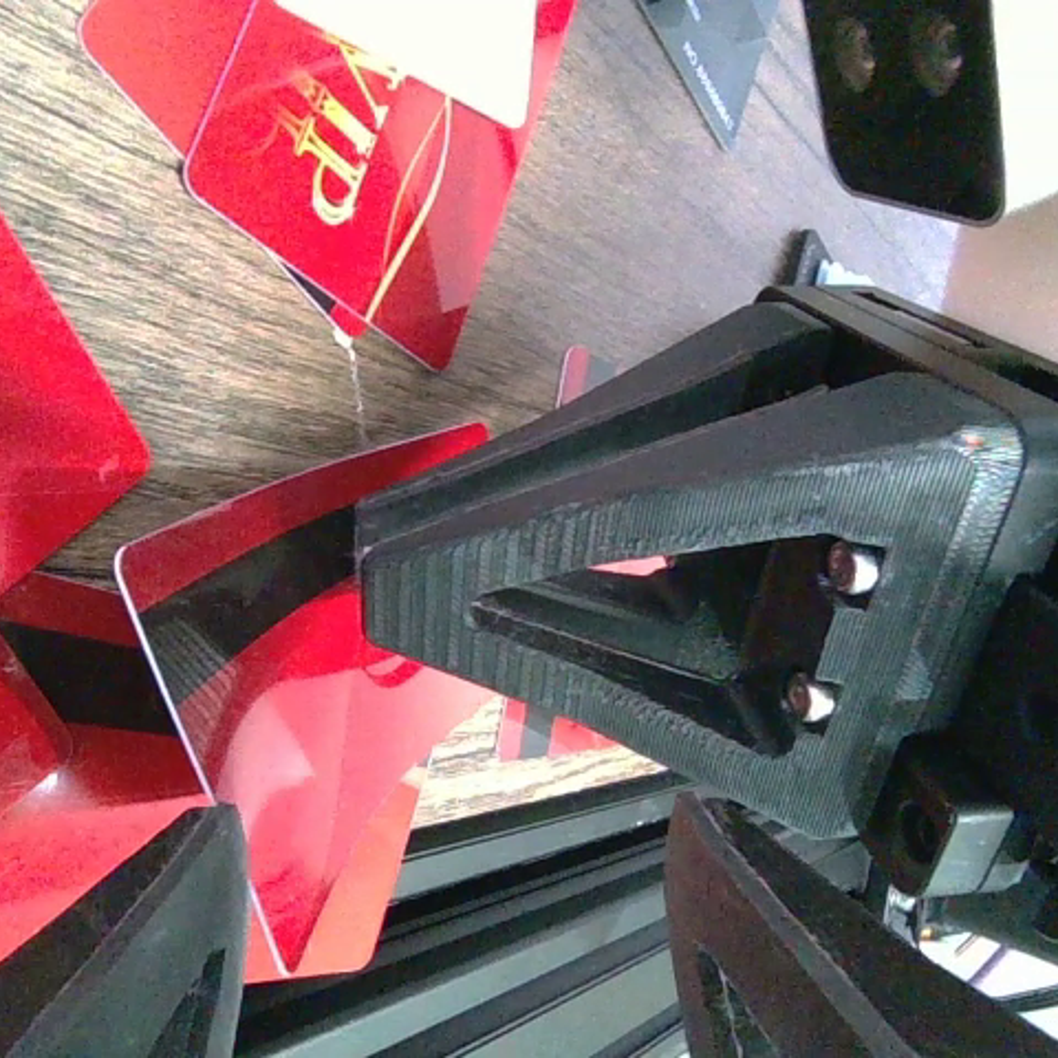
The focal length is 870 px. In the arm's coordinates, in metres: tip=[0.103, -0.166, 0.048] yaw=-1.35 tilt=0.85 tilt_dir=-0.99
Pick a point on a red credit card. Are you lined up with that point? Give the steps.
Red credit card: pixel (12, 441)
Spot straight below the gripper: (236, 741)
Offset right in the image ≈ -0.028 m
Offset up in the image ≈ 0.045 m
Image right, in the arm's axes = (cos(yaw), sin(yaw)) = (cos(-1.35), sin(-1.35)) = (0.219, -0.976)
Image up, in the arm's axes = (-sin(yaw), cos(yaw)) = (0.976, 0.219)
Move = offset right × image right + offset up × image up = -0.028 × (0.219, -0.976) + 0.045 × (0.976, 0.219) = (0.038, 0.037) m
New position = tip + move = (0.103, -0.166) + (0.038, 0.037) = (0.141, -0.129) m
Length of the move = √(0.038² + 0.037²) = 0.053 m
Lined up (within 0.02 m)? 0.053 ≥ 0.02, so no
